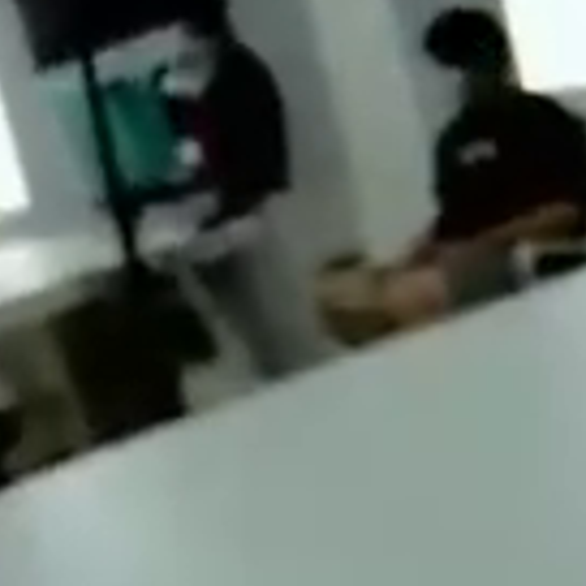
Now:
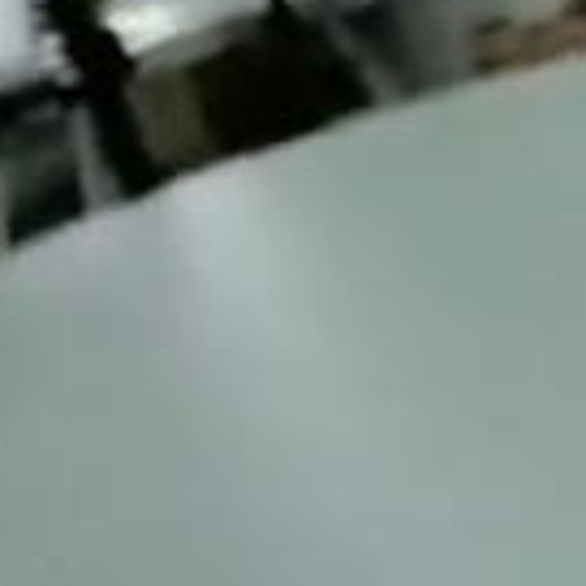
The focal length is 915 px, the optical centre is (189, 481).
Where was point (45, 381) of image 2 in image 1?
out of view
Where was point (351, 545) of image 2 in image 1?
out of view
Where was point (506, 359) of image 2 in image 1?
out of view
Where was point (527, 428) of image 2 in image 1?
out of view
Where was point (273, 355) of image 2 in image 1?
out of view
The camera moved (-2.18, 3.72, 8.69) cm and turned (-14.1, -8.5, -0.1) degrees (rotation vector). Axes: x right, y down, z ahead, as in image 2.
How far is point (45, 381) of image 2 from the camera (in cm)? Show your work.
Match in image 1: out of view, so can't triangulate
Estimated depth ≈ 44.8 cm
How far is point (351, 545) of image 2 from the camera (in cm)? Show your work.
Match in image 1: out of view, so can't triangulate
Estimated depth ≈ 27.4 cm
